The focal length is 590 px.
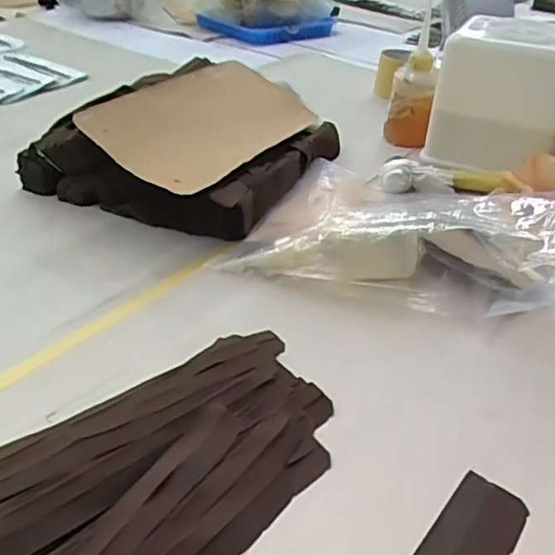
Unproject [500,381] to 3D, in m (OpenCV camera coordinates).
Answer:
(0.167, 0.078, 0.440)

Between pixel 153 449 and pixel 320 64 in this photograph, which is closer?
pixel 153 449

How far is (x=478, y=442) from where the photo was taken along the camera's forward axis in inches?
15.36

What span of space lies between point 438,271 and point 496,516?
23.9cm

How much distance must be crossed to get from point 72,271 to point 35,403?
0.167m

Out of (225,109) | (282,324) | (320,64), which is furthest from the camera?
(320,64)

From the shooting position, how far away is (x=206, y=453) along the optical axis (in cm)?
36.4

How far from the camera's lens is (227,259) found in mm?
552

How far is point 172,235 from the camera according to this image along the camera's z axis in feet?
1.985

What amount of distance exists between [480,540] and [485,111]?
1.865ft

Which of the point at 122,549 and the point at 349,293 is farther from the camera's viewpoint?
the point at 349,293

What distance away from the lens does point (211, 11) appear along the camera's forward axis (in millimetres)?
1354

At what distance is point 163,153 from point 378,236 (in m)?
0.228

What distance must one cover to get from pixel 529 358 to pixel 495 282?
7.2 cm

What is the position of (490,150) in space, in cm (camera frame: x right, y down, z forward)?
(28.5, -16.9, 78.8)

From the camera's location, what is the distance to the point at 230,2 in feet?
4.327

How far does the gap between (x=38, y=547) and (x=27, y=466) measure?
0.054 meters

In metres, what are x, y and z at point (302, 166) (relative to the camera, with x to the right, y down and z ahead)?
(0.030, -0.134, 0.710)

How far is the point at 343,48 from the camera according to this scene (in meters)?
1.423

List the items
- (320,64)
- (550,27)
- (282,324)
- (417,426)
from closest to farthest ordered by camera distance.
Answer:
(417,426), (282,324), (320,64), (550,27)

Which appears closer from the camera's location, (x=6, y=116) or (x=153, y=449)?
(x=153, y=449)

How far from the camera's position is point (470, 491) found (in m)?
0.361

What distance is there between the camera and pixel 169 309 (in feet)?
1.614
